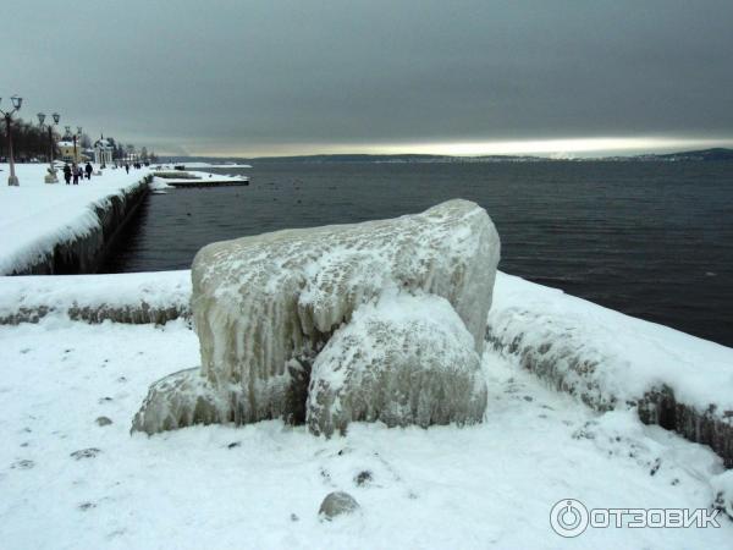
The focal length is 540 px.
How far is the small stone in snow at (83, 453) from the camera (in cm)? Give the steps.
Endpoints: (70, 456), (100, 451)
Physical size ≈ 30.6 cm
Size in the image = √((100 − 70)² + (456 − 451)²) = 30 px
Distance = focal length × physical size ÷ size in the image = 540 × 30.6 ÷ 30 = 550.8 cm
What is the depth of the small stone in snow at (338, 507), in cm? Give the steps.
Endpoints: (318, 512), (356, 500)
Physical size ≈ 31.8 cm
Size in the image = √((356 − 318)² + (512 − 500)²) = 40 px
Distance = focal length × physical size ÷ size in the image = 540 × 31.8 ÷ 40 = 429.3 cm
